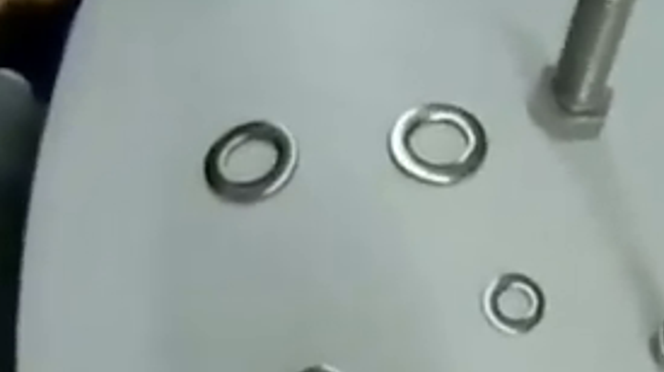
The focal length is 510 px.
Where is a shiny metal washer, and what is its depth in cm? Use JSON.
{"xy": [428, 117], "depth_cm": 19.4}
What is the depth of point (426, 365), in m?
0.145
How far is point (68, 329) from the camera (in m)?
0.154
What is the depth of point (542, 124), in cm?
19.0
